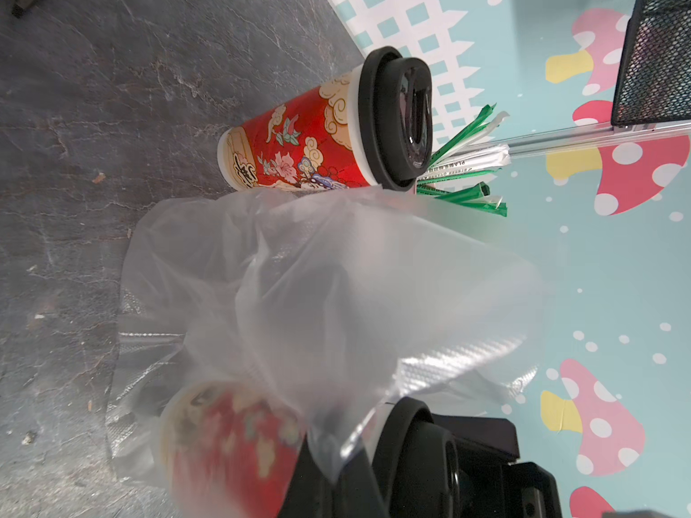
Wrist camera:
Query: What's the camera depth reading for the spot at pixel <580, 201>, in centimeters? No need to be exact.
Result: 69 cm
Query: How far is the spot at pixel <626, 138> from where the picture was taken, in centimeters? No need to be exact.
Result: 66 cm
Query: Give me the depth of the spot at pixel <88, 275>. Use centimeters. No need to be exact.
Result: 19 cm
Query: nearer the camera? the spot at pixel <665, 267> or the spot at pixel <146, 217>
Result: the spot at pixel <146, 217>
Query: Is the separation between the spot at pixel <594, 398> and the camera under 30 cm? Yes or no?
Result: no
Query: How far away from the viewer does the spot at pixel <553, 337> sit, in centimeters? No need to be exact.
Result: 68 cm
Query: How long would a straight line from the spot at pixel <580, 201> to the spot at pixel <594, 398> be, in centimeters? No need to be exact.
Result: 38 cm
